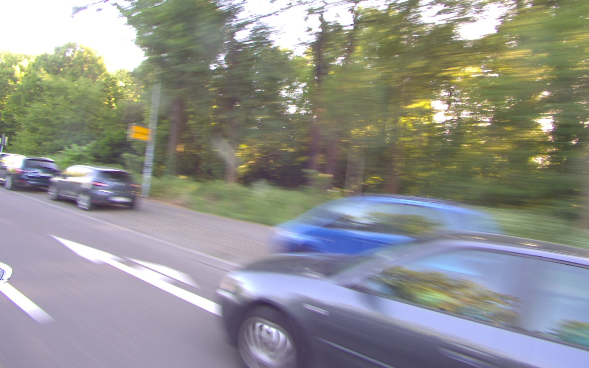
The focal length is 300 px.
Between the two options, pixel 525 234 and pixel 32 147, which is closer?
pixel 525 234

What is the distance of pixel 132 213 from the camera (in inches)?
415

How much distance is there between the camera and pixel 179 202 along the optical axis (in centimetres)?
1378

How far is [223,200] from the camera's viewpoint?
14616mm

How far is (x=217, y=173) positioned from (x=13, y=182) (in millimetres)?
16571

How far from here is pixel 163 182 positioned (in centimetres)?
1843

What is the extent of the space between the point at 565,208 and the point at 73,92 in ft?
111

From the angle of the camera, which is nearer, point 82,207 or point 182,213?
point 82,207

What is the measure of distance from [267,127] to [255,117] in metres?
2.55

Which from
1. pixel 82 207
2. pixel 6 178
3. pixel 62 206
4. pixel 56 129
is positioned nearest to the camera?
pixel 82 207

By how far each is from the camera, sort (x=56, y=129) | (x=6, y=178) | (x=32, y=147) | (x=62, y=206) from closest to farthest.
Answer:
(x=62, y=206)
(x=6, y=178)
(x=32, y=147)
(x=56, y=129)

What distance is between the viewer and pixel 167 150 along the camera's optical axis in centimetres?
2023

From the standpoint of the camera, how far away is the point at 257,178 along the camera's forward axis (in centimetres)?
2580

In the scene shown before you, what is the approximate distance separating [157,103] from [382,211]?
700 inches

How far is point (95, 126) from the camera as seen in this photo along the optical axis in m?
28.1

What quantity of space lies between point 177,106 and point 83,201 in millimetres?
9847

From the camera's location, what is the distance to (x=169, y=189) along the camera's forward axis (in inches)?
607

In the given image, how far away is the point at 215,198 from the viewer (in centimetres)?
1467

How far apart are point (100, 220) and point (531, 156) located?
14.2 metres

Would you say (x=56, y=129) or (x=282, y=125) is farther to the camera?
(x=56, y=129)

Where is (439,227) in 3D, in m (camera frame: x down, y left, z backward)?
(0.50, -2.13, -4.47)

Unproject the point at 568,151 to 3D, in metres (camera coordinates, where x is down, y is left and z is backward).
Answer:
(-1.30, -9.00, -9.98)

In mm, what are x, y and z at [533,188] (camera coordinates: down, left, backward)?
(-104, -7519, -9596)
